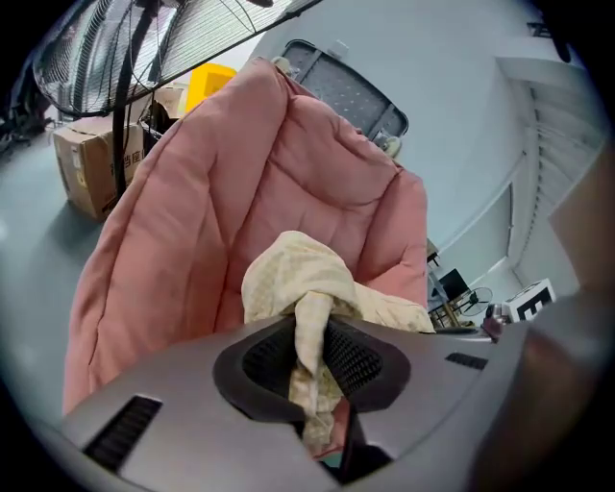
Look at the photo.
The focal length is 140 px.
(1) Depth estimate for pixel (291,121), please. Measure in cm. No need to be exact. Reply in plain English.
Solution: Pixel (291,121) sits 26 cm from the camera.
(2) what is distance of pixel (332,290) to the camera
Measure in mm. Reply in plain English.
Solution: Pixel (332,290) sits 102 mm from the camera.
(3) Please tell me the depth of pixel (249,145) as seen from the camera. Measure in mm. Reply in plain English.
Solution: From where the picture was taken, pixel (249,145) is about 216 mm away.
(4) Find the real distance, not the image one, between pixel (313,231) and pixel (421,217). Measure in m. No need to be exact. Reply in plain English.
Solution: The vector from pixel (313,231) to pixel (421,217) has a length of 0.34 m.
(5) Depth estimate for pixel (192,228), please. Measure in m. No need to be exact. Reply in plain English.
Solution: Pixel (192,228) sits 0.16 m from the camera.
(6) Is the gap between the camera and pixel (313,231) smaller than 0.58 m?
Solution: yes
